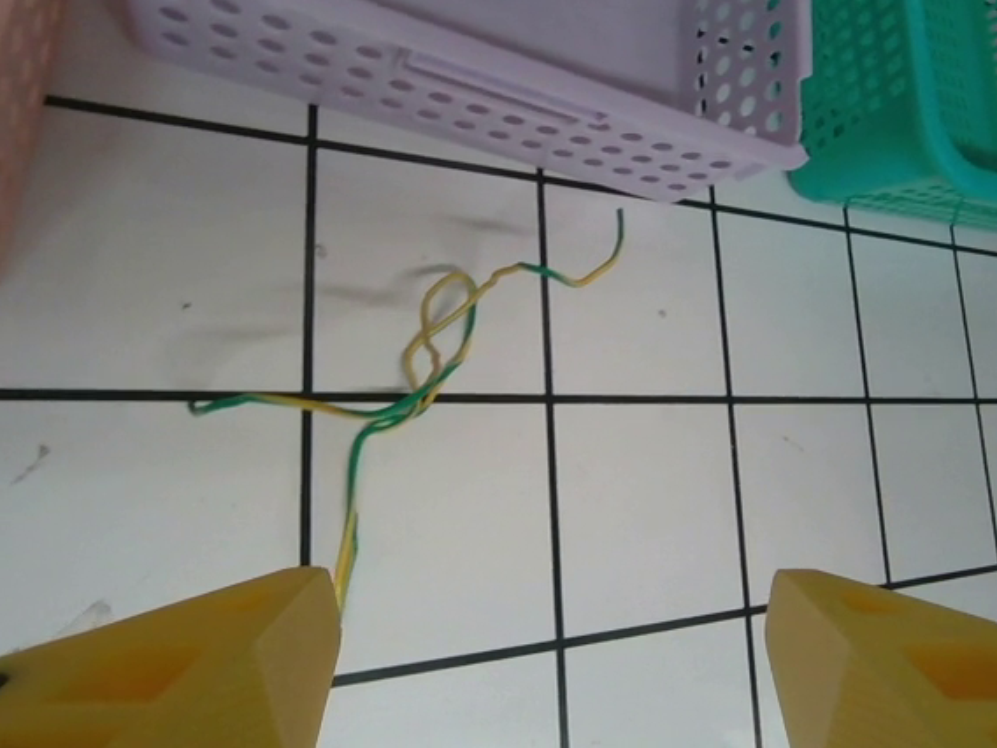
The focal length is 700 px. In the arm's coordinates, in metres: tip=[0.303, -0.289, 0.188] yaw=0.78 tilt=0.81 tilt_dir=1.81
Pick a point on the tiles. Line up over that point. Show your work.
Tiles: pixel (160, 274)
Spot straight below the gripper: (311, 536)
Gap right in the image ~ -0.056 m
Gap up in the image ~ 0.089 m
Image right, in the arm's axes = (cos(yaw), sin(yaw)) = (cos(0.78), sin(0.78)) = (0.711, 0.703)
Image up, in the arm's axes = (-sin(yaw), cos(yaw)) = (-0.703, 0.711)
Move = gap right * image right + gap up * image up = -0.056 * (0.711, 0.703) + 0.089 * (-0.703, 0.711) = (-0.102, 0.024) m
New position = tip + move = (0.303, -0.289) + (-0.102, 0.024) = (0.201, -0.265) m
Distance to move = sqrt((-0.102)**2 + 0.024**2) = 0.105 m
Lined up before the move (within 0.02 m)? 0.105 >= 0.02, so no
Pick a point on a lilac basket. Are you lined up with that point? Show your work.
Lilac basket: pixel (425, 81)
Spot straight below the gripper: (311, 536)
Gap right in the image ~ 0.018 m
Gap up in the image ~ 0.156 m
Image right, in the arm's axes = (cos(yaw), sin(yaw)) = (cos(0.78), sin(0.78)) = (0.711, 0.703)
Image up, in the arm's axes = (-sin(yaw), cos(yaw)) = (-0.703, 0.711)
Move = gap right * image right + gap up * image up = 0.018 * (0.711, 0.703) + 0.156 * (-0.703, 0.711) = (-0.097, 0.124) m
New position = tip + move = (0.303, -0.289) + (-0.097, 0.124) = (0.206, -0.165) m
Distance to move = sqrt((-0.097)**2 + 0.124**2) = 0.157 m
Lined up (within 0.02 m)? 0.157 >= 0.02, so no
